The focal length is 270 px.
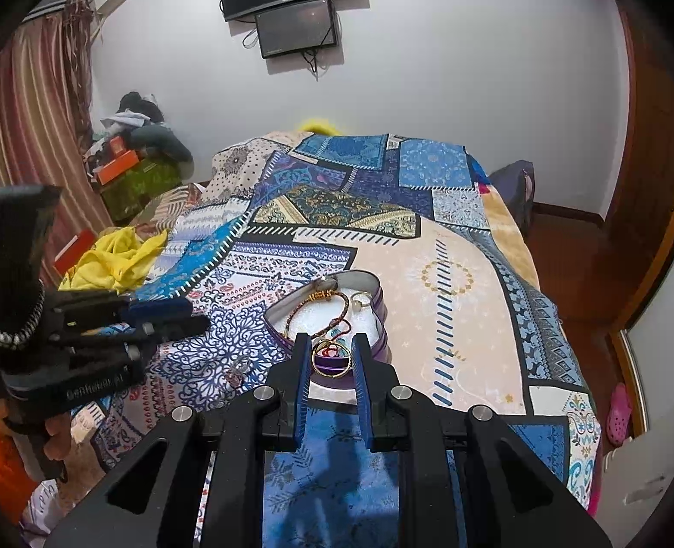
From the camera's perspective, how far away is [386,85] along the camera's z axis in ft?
3.612

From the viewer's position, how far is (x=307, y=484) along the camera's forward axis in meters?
0.125

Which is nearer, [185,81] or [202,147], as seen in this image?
[185,81]

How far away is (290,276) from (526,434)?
27.5cm

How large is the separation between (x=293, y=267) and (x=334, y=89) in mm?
1285

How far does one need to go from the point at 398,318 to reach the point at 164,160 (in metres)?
1.842

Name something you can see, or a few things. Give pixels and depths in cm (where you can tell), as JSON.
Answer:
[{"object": "gold bangle", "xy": [331, 371]}, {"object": "bed", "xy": [461, 268], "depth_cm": 26.0}, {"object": "purple heart-shaped tin", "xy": [381, 306], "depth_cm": 21.5}]

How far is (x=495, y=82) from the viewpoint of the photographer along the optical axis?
935 mm

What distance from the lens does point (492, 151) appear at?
4.004 ft

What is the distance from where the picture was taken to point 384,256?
0.995 ft

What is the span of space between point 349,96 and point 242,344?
1387 millimetres

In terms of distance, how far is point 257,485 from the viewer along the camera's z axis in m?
0.046

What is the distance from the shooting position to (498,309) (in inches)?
8.21

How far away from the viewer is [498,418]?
0.196ft

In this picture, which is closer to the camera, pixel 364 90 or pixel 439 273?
pixel 439 273

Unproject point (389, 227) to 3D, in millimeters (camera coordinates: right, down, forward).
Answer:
(68, -60, 341)

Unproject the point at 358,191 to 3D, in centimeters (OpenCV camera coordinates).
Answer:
(5.2, -19.4, 60.6)

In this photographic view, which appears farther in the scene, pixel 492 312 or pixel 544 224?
pixel 544 224
